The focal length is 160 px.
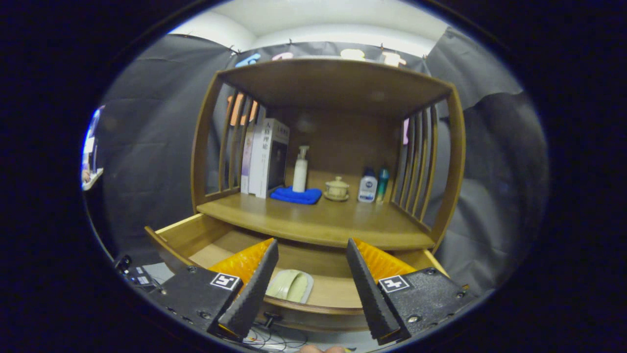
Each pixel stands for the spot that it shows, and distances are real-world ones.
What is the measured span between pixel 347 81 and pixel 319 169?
1.193 ft

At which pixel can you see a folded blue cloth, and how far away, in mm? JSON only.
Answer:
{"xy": [296, 196], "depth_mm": 455}

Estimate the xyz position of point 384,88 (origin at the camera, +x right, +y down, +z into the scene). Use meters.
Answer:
(0.167, -0.262, 0.307)

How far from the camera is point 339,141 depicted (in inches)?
22.12

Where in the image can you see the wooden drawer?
(183,235)

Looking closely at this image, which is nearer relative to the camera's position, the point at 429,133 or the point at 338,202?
the point at 429,133

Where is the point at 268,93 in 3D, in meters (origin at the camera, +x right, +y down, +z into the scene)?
(-0.159, -0.314, 0.421)

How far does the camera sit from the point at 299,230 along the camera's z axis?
0.911 feet

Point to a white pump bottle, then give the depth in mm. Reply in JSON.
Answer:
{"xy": [300, 170], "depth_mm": 537}

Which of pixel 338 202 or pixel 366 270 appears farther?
pixel 338 202

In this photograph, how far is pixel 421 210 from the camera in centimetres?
32.7

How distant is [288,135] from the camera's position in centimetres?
56.1

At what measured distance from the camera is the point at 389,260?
0.095 metres

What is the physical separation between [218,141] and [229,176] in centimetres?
81.6

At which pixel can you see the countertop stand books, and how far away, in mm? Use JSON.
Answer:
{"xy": [264, 157], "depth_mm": 436}

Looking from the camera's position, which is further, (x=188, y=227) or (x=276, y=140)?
(x=276, y=140)

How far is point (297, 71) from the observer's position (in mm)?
290

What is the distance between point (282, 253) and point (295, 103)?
1.781 ft

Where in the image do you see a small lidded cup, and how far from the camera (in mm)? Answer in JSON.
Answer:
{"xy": [337, 189], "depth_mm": 507}

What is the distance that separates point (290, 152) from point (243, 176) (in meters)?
0.211

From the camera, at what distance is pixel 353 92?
0.369 meters

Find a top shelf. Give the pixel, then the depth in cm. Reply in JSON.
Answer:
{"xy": [338, 81], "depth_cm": 32.0}

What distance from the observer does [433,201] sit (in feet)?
2.323
